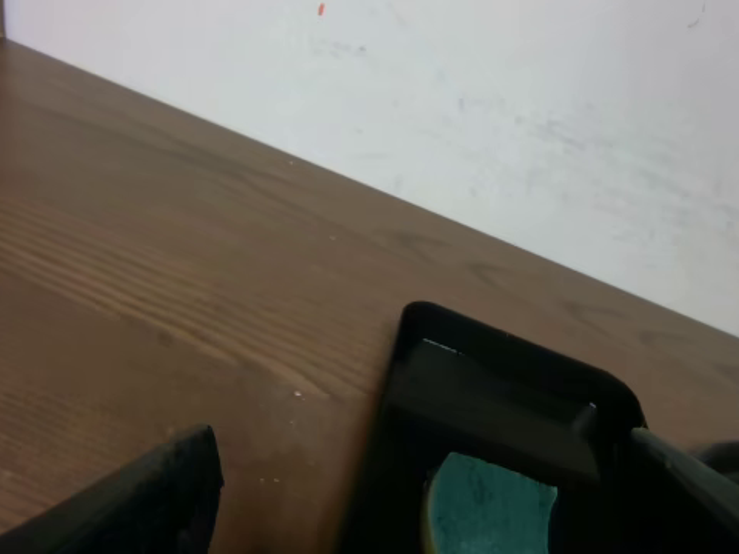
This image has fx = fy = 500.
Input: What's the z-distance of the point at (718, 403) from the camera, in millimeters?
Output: ~456 millimeters
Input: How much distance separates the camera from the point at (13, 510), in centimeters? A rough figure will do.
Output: ~22 centimeters
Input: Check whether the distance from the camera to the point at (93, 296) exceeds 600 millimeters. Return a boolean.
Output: false
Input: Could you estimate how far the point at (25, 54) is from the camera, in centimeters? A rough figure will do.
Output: ~59 centimeters
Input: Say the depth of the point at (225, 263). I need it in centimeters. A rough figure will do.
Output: ~40 centimeters
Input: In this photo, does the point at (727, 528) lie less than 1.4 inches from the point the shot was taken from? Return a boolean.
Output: false
